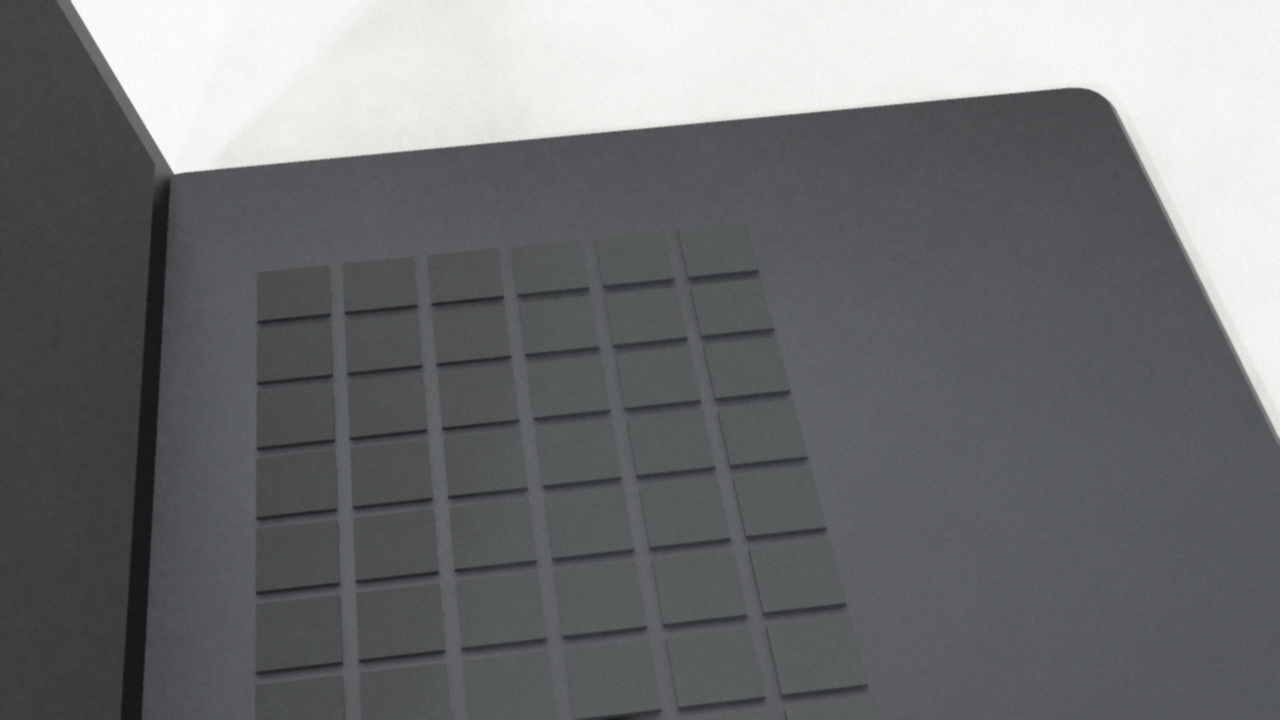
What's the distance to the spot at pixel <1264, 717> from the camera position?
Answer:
It's roughly 359 millimeters from the lens.
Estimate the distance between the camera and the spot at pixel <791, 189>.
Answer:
The camera is 466 millimeters from the spot at pixel <791, 189>.
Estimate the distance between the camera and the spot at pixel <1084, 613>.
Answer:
That's 376 millimeters.
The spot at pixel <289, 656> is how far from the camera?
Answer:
The depth is 371 millimeters.
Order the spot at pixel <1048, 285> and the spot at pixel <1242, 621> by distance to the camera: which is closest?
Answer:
Closer: the spot at pixel <1242, 621>
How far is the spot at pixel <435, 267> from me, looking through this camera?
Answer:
It's about 447 millimeters away.
